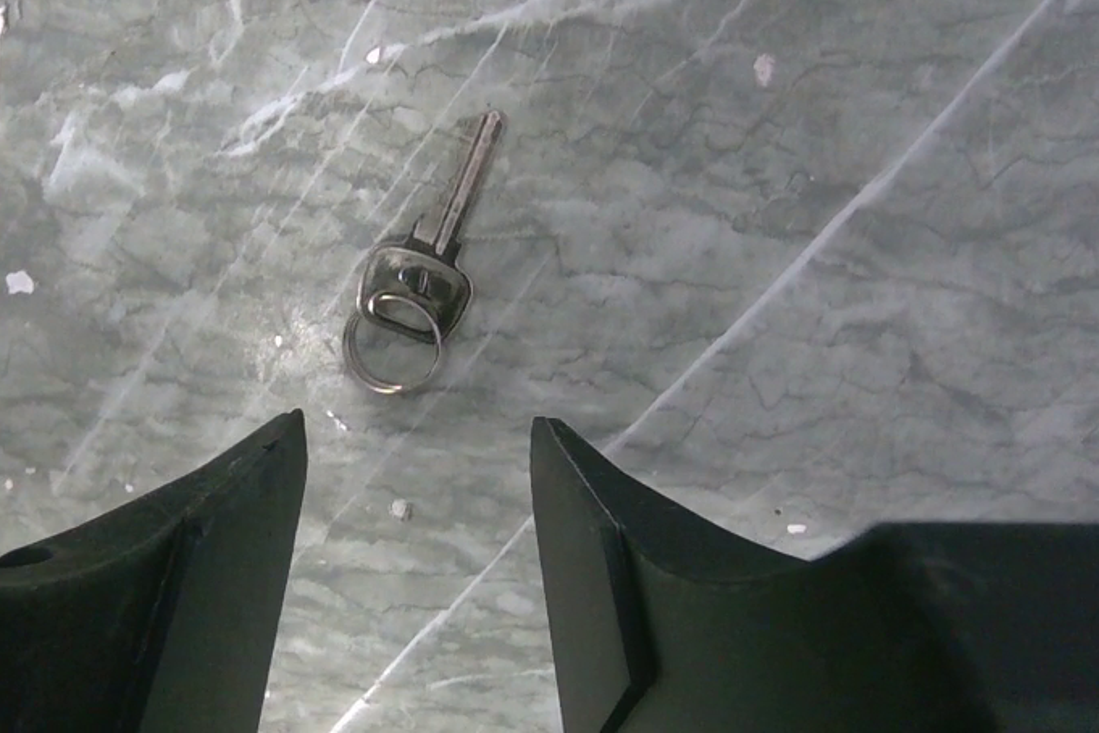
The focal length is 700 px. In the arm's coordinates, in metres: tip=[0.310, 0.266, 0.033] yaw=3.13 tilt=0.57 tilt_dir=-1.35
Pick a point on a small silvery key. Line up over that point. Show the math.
Small silvery key: at (417, 281)
Spot straight below the gripper: (437, 390)
Offset right in the image ≈ -0.004 m
Offset up in the image ≈ 0.028 m
Image right, in the arm's axes = (cos(yaw), sin(yaw)) = (cos(3.13), sin(3.13)) = (-1.000, 0.012)
Image up, in the arm's axes = (-sin(yaw), cos(yaw)) = (-0.012, -1.000)
Move = offset right × image right + offset up × image up = -0.004 × (-1.000, 0.012) + 0.028 × (-0.012, -1.000) = (0.004, -0.028) m
New position = tip + move = (0.310, 0.266) + (0.004, -0.028) = (0.314, 0.238) m
Distance to move = √(0.004² + (-0.028)²) = 0.028 m
Already lined up (within 0.02 m)? 0.028 ≥ 0.02, so no
